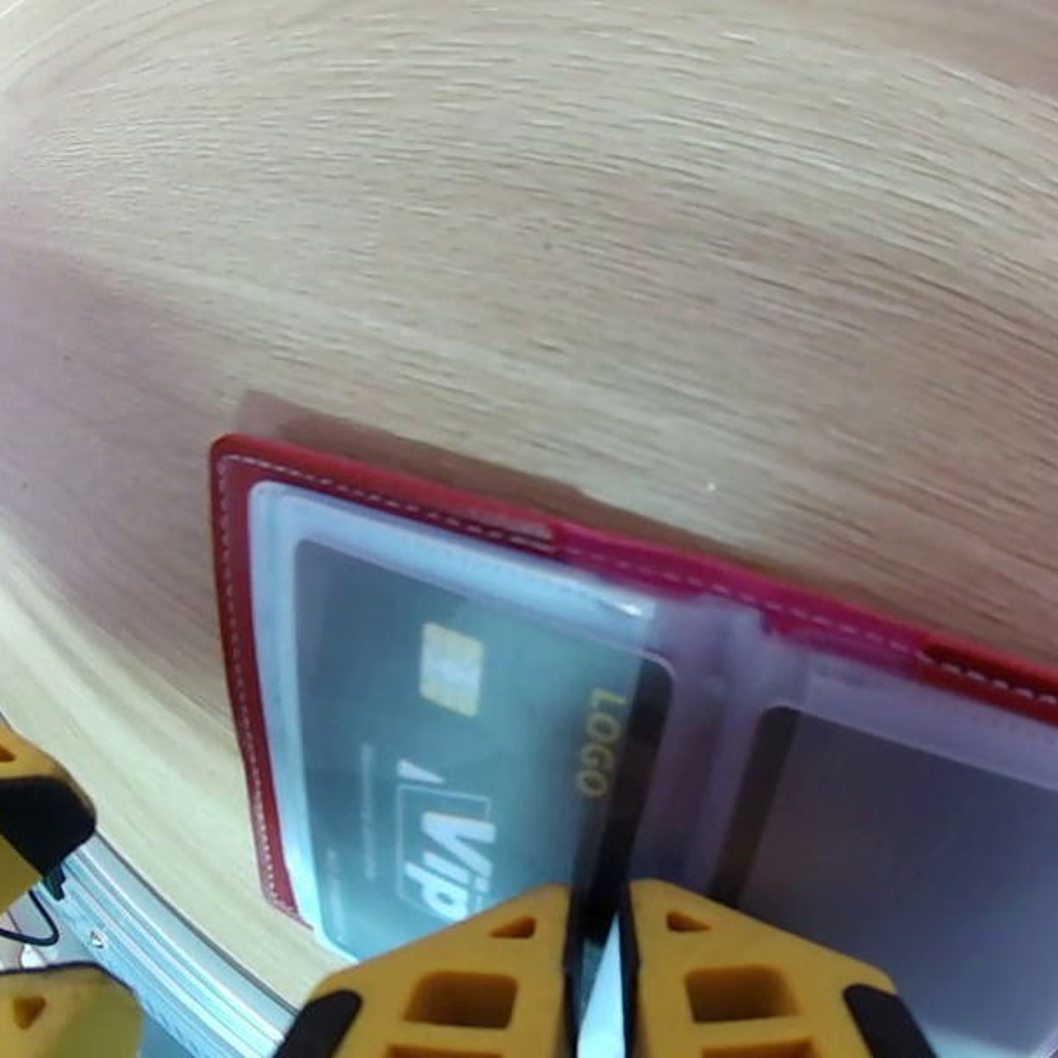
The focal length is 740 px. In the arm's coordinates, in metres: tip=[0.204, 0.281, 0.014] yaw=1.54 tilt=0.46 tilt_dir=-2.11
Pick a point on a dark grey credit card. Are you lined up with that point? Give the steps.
Dark grey credit card: at (394, 731)
Spot straight below the gripper: (614, 906)
Offset right in the picture ≈ -0.033 m
Offset up in the picture ≈ 0.021 m
Picture right, in the arm's axes = (cos(yaw), sin(yaw)) = (cos(1.54), sin(1.54)) = (0.031, 1.000)
Picture up, in the arm's axes = (-sin(yaw), cos(yaw)) = (-1.000, 0.031)
Move = offset right × picture right + offset up × picture up = -0.033 × (0.031, 1.000) + 0.021 × (-1.000, 0.031) = (-0.022, -0.032) m
New position = tip + move = (0.204, 0.281) + (-0.022, -0.032) = (0.182, 0.249) m
Length of the move = √((-0.022)² + (-0.032)²) = 0.039 m
Lined up (within 0.02 m)? 0.039 ≥ 0.02, so no
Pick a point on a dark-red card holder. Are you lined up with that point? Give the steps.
Dark-red card holder: at (446, 514)
Spot straight below the gripper: (614, 906)
Offset right in the picture ≈ -0.023 m
Offset up in the picture ≈ 0.052 m
Picture right, in the arm's axes = (cos(yaw), sin(yaw)) = (cos(1.54), sin(1.54)) = (0.031, 1.000)
Picture up, in the arm's axes = (-sin(yaw), cos(yaw)) = (-1.000, 0.031)
Move = offset right × picture right + offset up × picture up = -0.023 × (0.031, 1.000) + 0.052 × (-1.000, 0.031) = (-0.053, -0.021) m
New position = tip + move = (0.204, 0.281) + (-0.053, -0.021) = (0.151, 0.260) m
Length of the move = √((-0.053)² + (-0.021)²) = 0.057 m
Lined up (within 0.02 m)? 0.057 ≥ 0.02, so no
